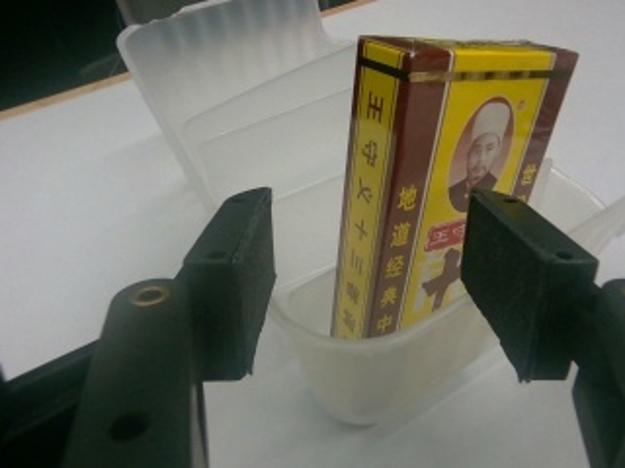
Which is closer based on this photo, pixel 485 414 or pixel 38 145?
pixel 485 414

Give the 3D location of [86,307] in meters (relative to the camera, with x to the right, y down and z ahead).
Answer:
(-0.116, 0.038, 0.227)

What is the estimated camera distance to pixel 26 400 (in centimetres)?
6.7

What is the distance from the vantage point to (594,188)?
0.810 ft

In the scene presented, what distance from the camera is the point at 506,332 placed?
8.4 centimetres

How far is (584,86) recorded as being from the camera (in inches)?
12.84

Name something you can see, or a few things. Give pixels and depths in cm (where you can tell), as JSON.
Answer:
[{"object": "box", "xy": [446, 186], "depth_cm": 11.2}, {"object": "bin", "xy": [250, 127]}]

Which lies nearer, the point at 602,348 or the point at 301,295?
the point at 602,348

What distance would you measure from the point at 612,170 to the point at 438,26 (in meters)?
0.25

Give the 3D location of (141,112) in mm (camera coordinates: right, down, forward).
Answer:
(-141, -101, 361)

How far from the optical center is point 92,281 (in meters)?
0.24

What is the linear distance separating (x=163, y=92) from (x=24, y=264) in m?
0.13

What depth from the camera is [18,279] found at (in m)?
0.25

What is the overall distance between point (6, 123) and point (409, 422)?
0.39 metres

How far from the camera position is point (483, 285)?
3.71 inches

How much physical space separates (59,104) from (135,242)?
0.686ft

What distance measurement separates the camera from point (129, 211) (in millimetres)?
276

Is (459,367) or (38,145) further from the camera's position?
(38,145)
